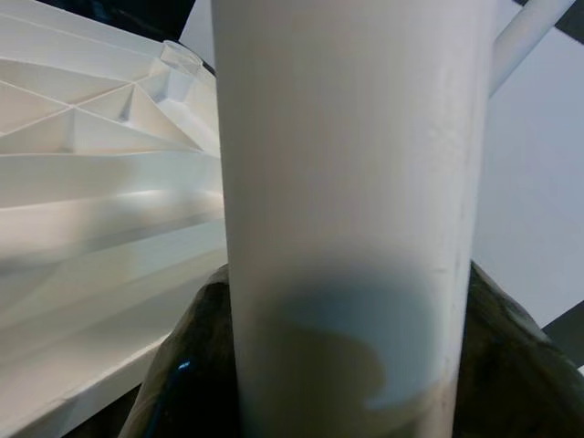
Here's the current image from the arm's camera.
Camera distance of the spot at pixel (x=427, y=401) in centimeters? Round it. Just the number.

6

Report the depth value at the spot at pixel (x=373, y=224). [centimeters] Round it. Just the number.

5

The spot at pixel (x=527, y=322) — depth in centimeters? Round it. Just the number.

6

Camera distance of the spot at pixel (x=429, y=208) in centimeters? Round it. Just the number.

5

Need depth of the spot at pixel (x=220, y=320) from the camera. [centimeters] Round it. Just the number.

6

